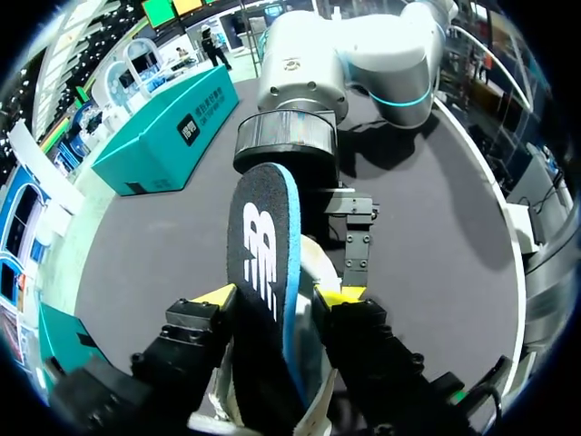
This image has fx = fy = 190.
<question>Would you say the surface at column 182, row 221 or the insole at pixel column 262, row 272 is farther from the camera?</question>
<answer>It's the surface at column 182, row 221.</answer>
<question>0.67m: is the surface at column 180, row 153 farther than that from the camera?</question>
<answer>No.</answer>
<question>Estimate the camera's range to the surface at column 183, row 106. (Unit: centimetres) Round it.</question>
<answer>I'd estimate 30cm.</answer>
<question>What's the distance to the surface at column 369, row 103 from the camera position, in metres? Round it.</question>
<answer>0.38m or so.</answer>
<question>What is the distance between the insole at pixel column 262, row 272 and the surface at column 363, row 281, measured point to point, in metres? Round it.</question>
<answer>Roughly 0.09m in a straight line.</answer>
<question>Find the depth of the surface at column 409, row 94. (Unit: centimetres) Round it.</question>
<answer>Close to 16cm.</answer>
